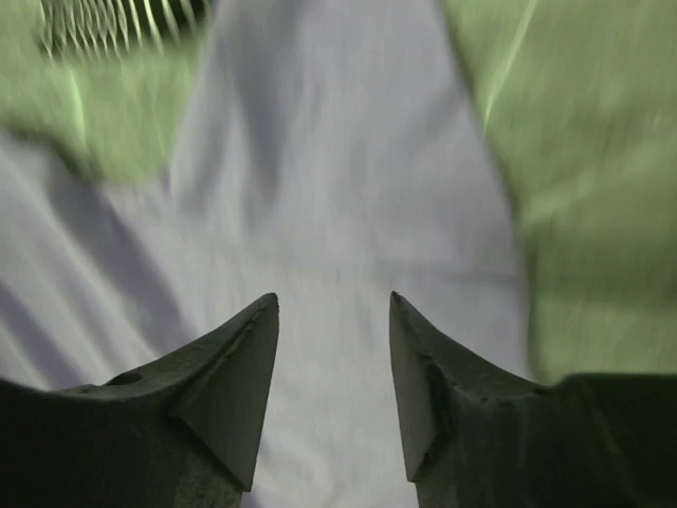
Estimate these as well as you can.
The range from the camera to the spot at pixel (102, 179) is 26.6 cm.
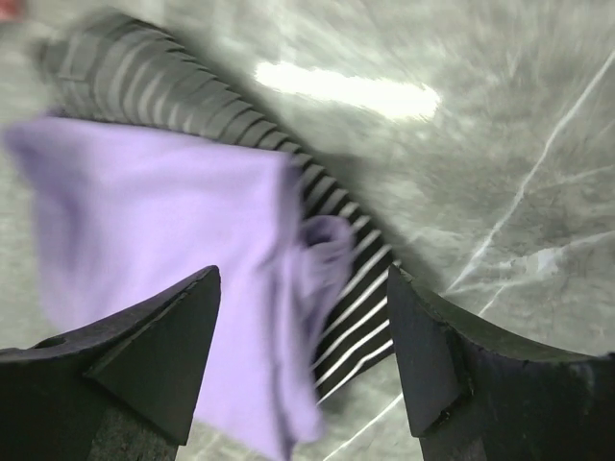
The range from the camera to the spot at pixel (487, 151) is 18.3 cm.
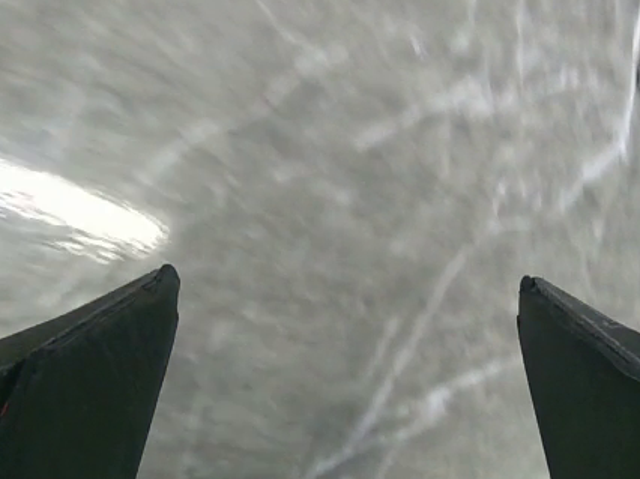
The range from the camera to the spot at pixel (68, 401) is 10.1 cm.
